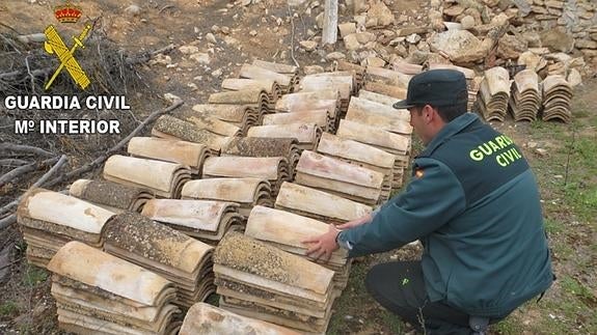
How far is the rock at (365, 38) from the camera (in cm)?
842.2
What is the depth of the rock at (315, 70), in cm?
791.8
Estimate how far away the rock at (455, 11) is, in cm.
849.2
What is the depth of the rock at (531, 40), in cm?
832.0
